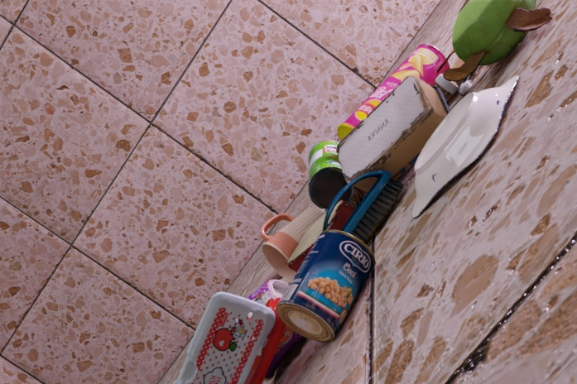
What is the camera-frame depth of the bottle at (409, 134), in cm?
114.0
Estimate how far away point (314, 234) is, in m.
1.107
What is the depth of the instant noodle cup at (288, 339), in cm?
100.8
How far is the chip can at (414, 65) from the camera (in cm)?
123.6
